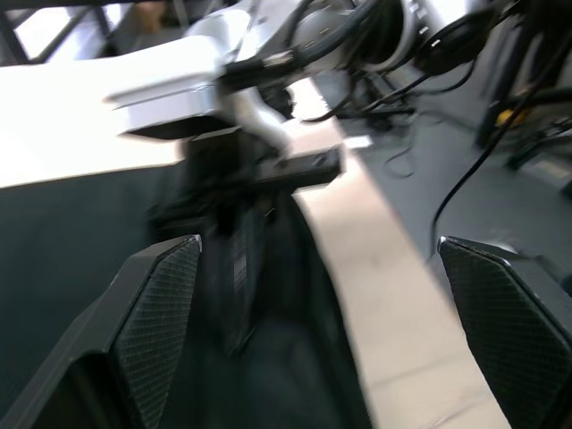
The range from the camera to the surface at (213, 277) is 0.174 meters.
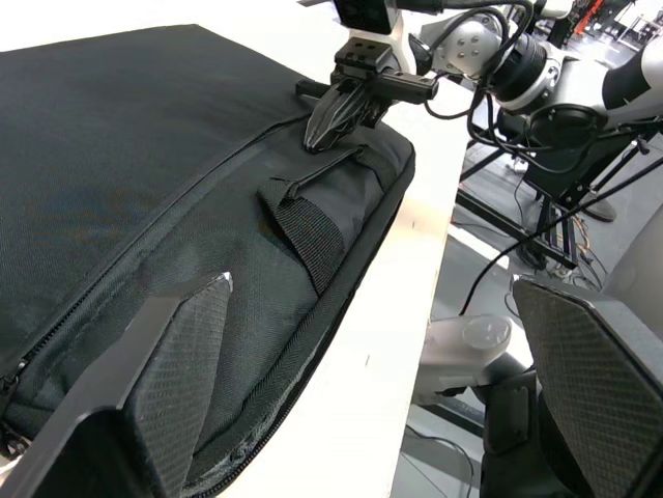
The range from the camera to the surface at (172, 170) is 0.236 meters.
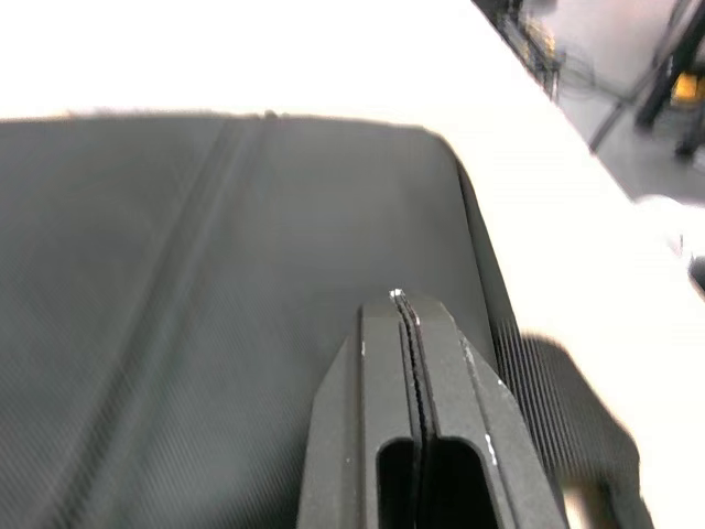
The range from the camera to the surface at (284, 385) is 0.089 meters.
